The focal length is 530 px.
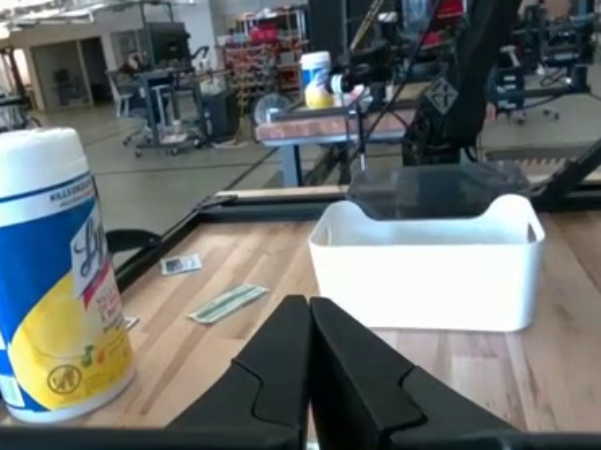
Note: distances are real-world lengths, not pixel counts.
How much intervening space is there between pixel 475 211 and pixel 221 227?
0.384 metres

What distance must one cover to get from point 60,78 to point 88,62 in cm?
30.9

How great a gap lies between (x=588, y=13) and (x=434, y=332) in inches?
188.59

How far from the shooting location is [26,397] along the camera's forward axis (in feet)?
1.203

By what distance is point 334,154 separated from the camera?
2218 mm

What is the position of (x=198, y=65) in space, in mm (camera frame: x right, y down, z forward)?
(-984, -1525, 4996)

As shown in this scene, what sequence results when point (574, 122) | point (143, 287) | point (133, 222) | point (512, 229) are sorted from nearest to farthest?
point (512, 229) < point (143, 287) < point (133, 222) < point (574, 122)

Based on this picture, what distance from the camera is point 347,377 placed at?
7.4 cm

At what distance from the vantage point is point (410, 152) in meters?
0.723

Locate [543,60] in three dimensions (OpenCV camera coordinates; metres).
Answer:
(1.879, -1.275, 4.199)

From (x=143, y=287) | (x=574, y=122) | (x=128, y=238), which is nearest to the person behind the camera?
(x=143, y=287)

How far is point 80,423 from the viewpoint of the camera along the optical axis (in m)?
0.378

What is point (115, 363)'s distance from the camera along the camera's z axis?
1.320ft

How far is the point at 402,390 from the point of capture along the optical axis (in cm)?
6.8

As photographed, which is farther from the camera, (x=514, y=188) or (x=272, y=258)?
(x=272, y=258)

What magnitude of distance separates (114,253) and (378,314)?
36.4cm

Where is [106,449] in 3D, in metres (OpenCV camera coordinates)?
(-0.013, 0.015, 0.033)

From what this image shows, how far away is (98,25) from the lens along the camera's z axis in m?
4.868

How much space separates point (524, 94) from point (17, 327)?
4.187 meters

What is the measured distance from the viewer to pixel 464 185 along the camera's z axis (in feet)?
1.925

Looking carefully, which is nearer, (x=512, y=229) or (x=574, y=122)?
(x=512, y=229)

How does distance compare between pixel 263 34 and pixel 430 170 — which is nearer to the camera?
pixel 430 170

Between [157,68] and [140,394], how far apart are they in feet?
15.911
